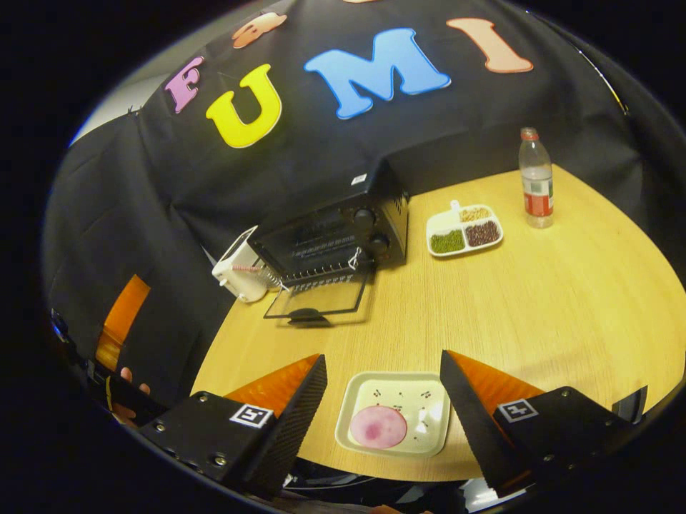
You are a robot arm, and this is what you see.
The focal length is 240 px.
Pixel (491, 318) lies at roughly 28.1 cm from the camera.
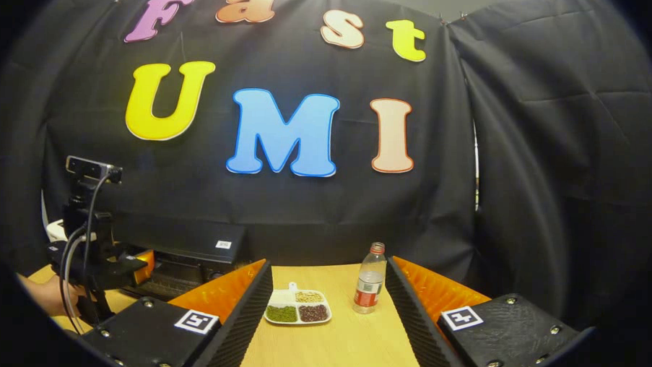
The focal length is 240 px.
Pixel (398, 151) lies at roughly 78.0 cm from the camera.
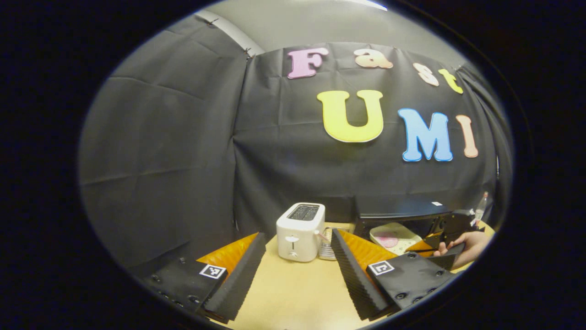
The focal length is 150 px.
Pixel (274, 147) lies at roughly 77.9 cm from the camera.
